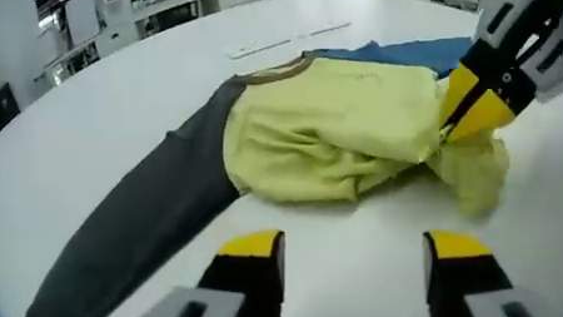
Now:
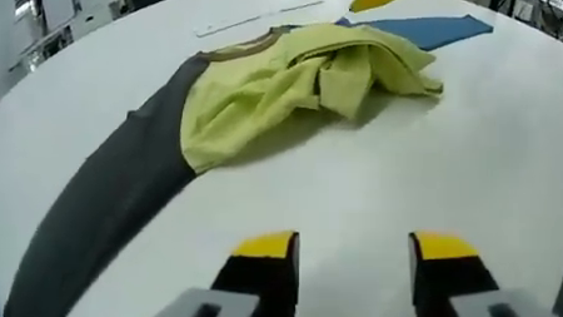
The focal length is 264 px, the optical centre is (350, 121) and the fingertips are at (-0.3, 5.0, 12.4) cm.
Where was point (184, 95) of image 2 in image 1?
[224, 118]
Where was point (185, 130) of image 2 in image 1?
[227, 153]
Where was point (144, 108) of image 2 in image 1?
[183, 128]
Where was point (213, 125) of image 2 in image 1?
[252, 150]
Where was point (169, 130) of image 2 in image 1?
[210, 153]
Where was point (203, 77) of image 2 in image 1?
[240, 100]
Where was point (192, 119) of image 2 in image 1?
[233, 142]
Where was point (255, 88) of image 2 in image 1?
[292, 114]
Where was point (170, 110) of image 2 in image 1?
[210, 133]
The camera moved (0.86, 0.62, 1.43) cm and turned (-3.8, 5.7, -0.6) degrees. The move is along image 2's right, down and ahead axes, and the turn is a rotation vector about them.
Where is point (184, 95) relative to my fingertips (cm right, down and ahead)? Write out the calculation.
In image 1: (224, 118)
Lens distortion: too large to triangulate
Depth ≈ 24.7 cm
Right of the camera ≈ -18.3 cm
Down from the camera ≈ -2.8 cm
Offset = (right, down, depth) - fingertips = (-18.3, -2.8, 24.7) - (-0.3, 5.0, 12.4) = (-18.0, -7.8, 12.3) cm
If I closed now, would that point be between the fingertips? no
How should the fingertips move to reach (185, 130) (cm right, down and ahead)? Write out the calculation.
In image 1: (227, 153)
Lens distortion: too large to triangulate
Depth ≈ 20.8 cm
Right of the camera ≈ -15.2 cm
Down from the camera ≈ 0.9 cm
Offset = (right, down, depth) - fingertips = (-15.2, 0.9, 20.8) - (-0.3, 5.0, 12.4) = (-14.9, -4.1, 8.4) cm
If I closed now, would that point be between the fingertips? no
